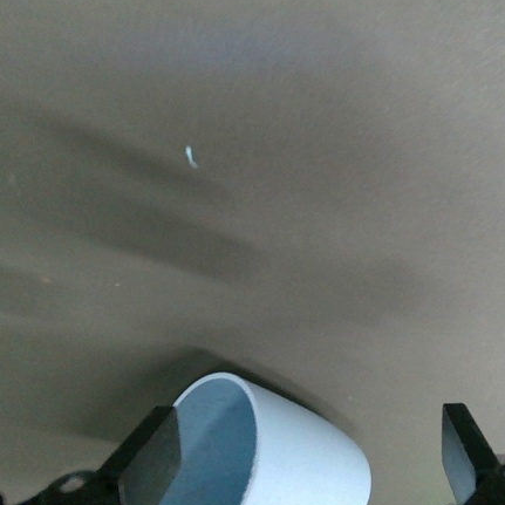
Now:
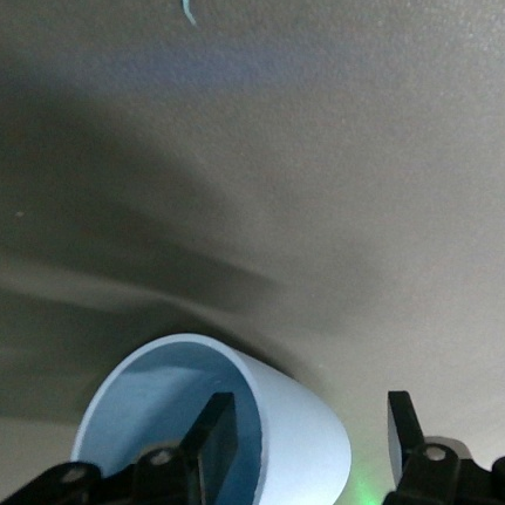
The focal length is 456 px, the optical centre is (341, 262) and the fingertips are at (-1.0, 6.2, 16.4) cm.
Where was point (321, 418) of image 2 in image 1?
[332, 444]
